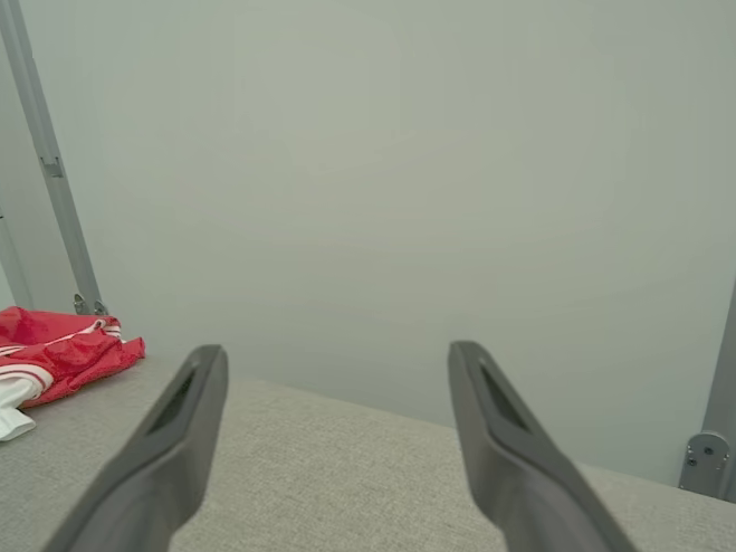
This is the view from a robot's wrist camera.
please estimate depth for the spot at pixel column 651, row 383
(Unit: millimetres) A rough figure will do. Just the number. 569
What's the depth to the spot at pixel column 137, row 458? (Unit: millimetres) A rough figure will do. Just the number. 76
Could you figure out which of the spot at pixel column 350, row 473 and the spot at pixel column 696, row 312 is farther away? spot at pixel column 696, row 312
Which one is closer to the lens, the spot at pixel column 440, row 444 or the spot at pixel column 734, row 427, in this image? spot at pixel column 440, row 444
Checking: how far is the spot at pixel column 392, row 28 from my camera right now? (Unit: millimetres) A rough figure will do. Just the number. 583
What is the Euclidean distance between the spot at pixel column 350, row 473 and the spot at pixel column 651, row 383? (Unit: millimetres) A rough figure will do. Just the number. 377
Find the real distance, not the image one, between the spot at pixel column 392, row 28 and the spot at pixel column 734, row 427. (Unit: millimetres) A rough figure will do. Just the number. 516
